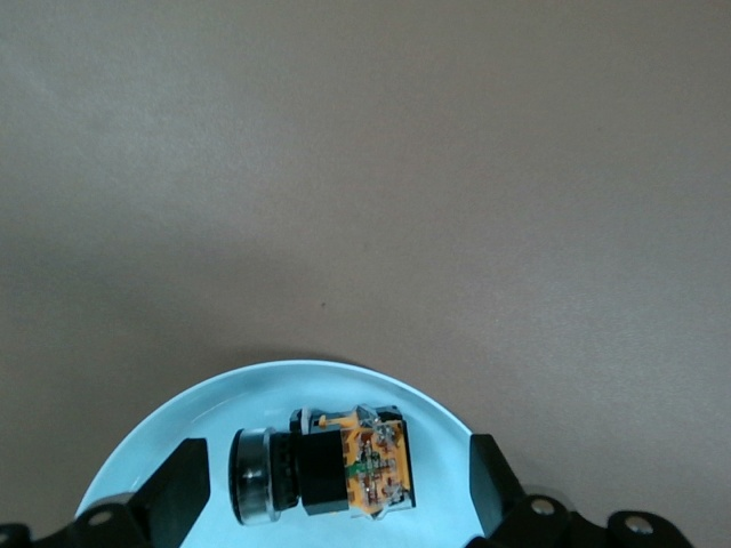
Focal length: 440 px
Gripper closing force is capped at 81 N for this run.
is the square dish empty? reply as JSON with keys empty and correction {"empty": false, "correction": "the dish is round, not square"}
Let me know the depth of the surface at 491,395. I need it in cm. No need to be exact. 19
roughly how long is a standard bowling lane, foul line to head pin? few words 60 feet, about 18.3 m
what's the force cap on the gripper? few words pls 81 N
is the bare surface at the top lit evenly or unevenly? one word Unevenly
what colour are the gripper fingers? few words black
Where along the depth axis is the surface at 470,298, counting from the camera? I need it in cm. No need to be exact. 19
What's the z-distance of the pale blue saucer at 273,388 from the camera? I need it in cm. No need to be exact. 18
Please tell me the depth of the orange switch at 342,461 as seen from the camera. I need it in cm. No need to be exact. 16
